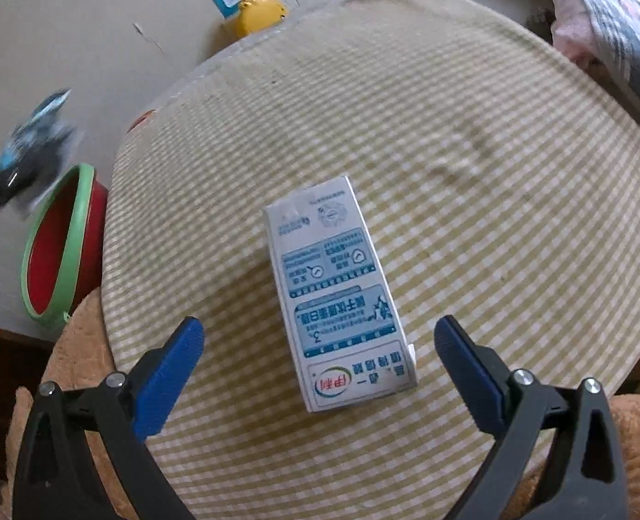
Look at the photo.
Could you check which is nearer to the camera, the spot at pixel (86, 321) or the spot at pixel (398, 407)?
The spot at pixel (398, 407)
Point to the carton. If something is missing from the image, reply "missing".
(335, 299)
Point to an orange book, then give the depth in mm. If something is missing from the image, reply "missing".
missing
